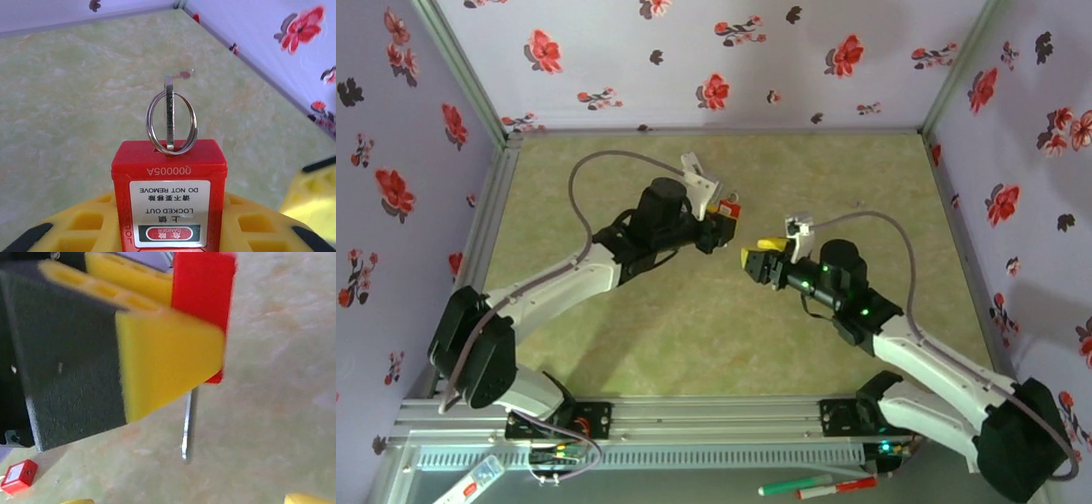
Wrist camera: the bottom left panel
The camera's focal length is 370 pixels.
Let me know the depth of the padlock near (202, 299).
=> 11.9cm
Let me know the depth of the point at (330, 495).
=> 28.8cm
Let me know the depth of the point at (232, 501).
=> 33.5cm
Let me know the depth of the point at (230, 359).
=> 47.5cm
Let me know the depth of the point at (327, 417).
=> 33.7cm
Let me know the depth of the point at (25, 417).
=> 12.6cm
